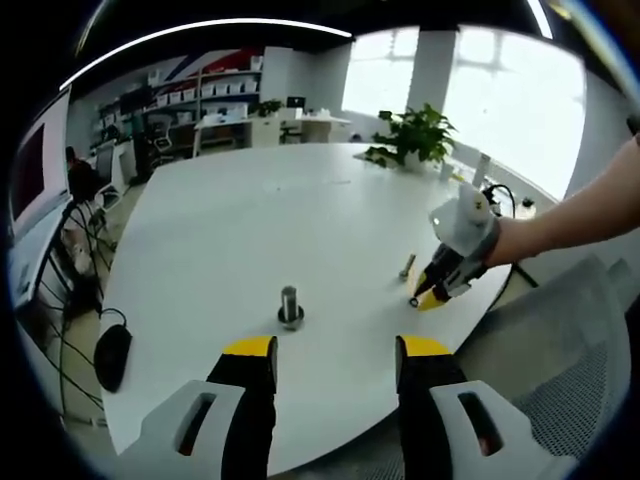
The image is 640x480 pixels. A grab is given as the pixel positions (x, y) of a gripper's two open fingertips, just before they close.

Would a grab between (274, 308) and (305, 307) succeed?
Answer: Yes

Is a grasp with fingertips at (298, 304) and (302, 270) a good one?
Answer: No

